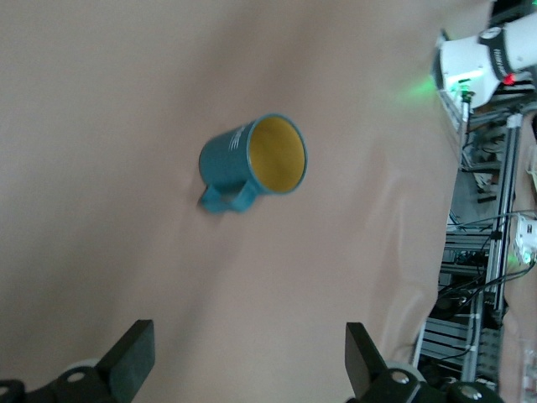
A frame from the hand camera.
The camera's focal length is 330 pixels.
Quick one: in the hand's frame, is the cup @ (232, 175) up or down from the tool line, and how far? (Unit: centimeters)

up 7.7cm

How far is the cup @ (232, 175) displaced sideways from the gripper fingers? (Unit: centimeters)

left 2.8cm

